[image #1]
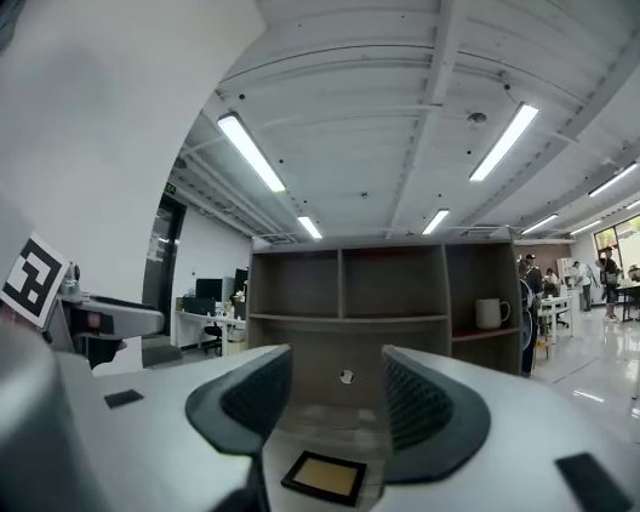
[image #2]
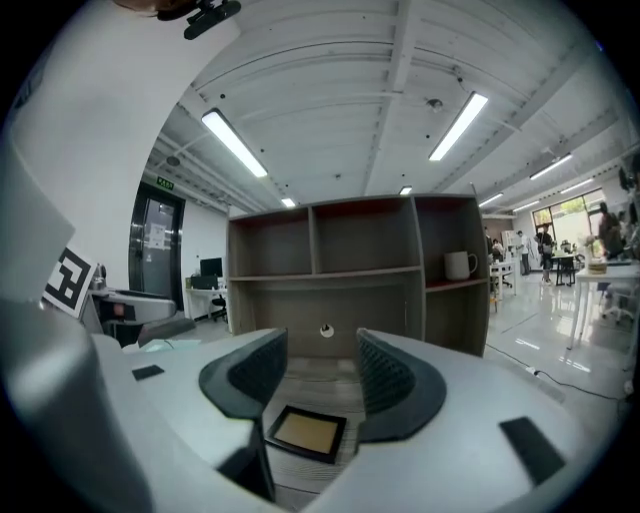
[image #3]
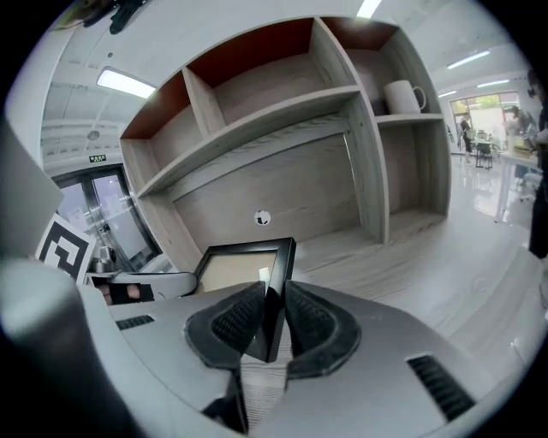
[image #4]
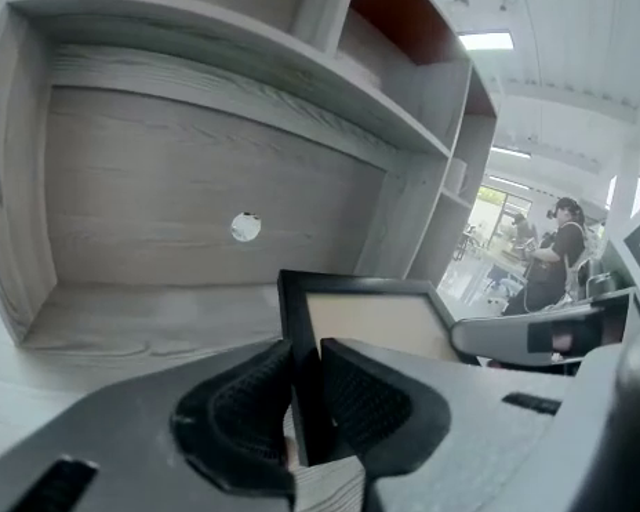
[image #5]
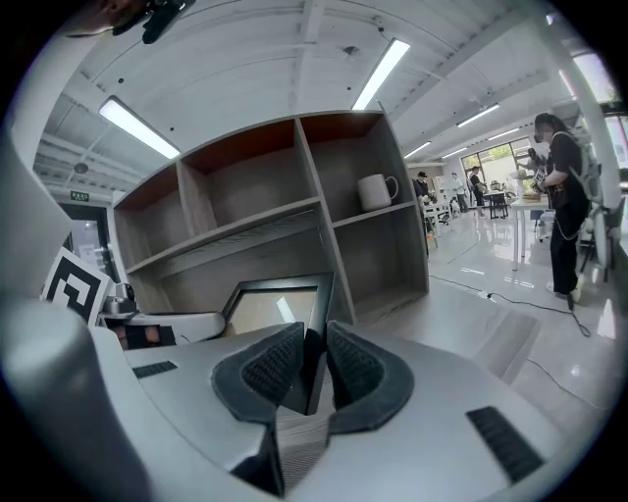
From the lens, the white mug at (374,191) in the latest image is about 0.36 m away.
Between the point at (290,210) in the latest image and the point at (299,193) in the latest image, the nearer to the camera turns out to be the point at (290,210) in the latest image.
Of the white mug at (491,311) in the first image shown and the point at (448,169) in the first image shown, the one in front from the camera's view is the white mug at (491,311) in the first image shown.
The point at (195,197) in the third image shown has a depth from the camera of 0.40 m.
